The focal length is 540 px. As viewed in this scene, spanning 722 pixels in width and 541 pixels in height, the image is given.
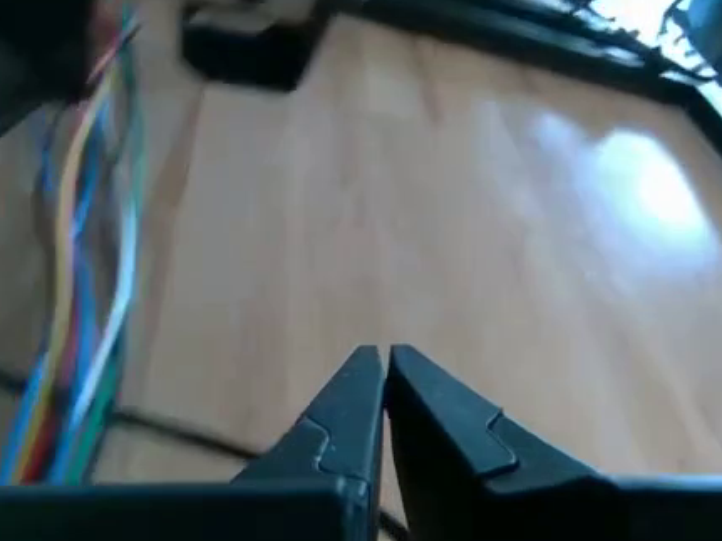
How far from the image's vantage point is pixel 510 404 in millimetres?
200

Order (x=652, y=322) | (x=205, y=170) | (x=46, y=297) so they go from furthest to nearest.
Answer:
1. (x=652, y=322)
2. (x=205, y=170)
3. (x=46, y=297)

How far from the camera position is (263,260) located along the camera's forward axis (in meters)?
0.21

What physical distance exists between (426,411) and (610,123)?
0.38 m

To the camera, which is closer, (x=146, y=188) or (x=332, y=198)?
(x=146, y=188)

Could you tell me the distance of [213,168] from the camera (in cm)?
23.0

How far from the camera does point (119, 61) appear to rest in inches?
10.16

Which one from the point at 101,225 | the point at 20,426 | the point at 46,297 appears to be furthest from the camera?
the point at 101,225

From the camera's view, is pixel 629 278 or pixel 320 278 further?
pixel 629 278

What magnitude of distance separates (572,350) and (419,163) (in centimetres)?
11.9

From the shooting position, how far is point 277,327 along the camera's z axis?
0.621ft

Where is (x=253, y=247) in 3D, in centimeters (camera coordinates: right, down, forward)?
(-4.2, -0.9, 20.9)

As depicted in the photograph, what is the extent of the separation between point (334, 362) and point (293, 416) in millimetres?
25

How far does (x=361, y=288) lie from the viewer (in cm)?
21.3

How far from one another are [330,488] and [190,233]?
0.600ft

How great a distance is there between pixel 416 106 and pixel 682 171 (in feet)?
0.64

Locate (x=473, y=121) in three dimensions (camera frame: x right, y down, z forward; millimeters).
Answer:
(67, -90, 330)

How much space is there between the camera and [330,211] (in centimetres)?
23.7

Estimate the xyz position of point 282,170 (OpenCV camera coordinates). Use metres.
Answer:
(-0.036, -0.045, 0.244)

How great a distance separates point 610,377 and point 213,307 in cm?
16.3

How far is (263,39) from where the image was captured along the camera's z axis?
139 mm

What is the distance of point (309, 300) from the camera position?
0.659 ft

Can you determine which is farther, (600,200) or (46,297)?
(600,200)
